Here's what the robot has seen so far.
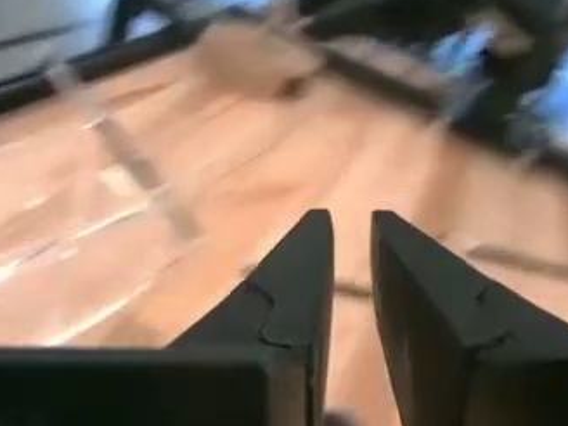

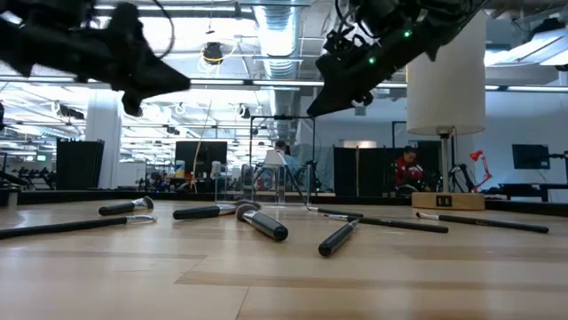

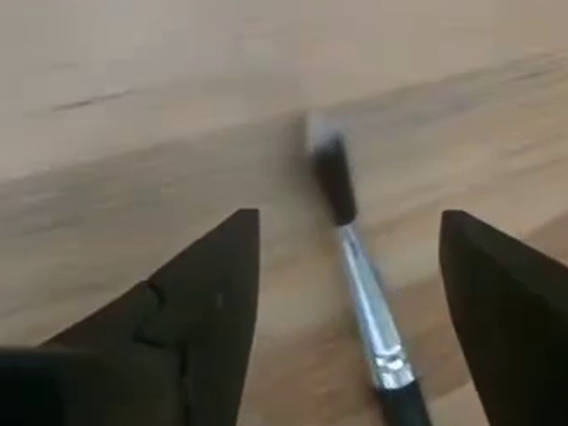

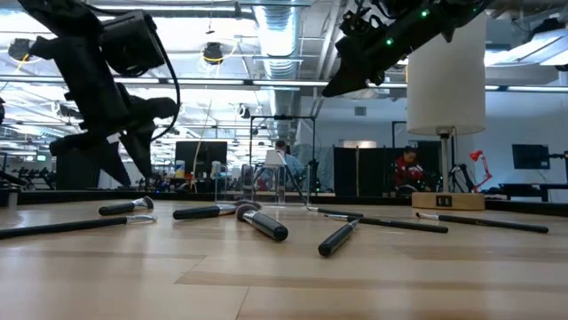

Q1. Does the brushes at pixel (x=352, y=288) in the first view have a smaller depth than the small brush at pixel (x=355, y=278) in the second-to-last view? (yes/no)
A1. No.

